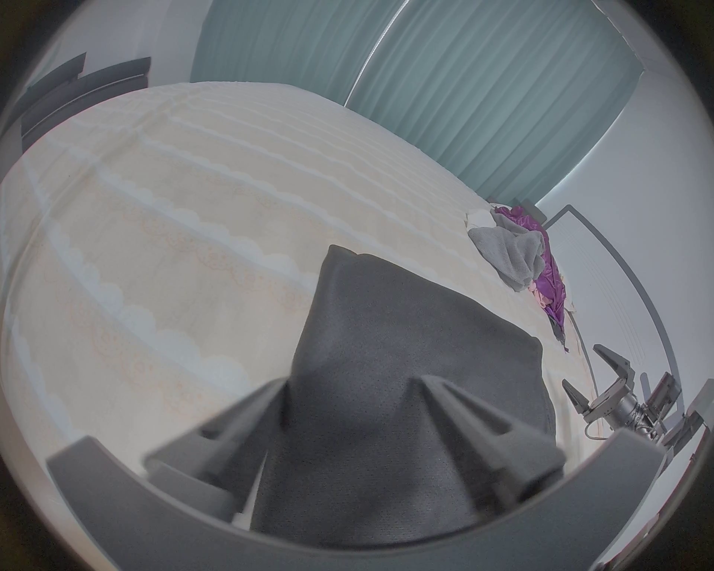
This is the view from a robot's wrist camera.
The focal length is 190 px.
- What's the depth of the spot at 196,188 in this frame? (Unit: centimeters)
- 12.7 centimeters
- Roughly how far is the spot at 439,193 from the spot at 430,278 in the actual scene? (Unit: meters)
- 0.371 meters
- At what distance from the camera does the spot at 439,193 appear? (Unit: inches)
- 18.0 inches
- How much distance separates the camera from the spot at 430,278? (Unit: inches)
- 8.1 inches
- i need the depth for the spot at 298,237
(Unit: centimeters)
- 14.9 centimeters
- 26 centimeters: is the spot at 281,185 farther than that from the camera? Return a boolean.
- false
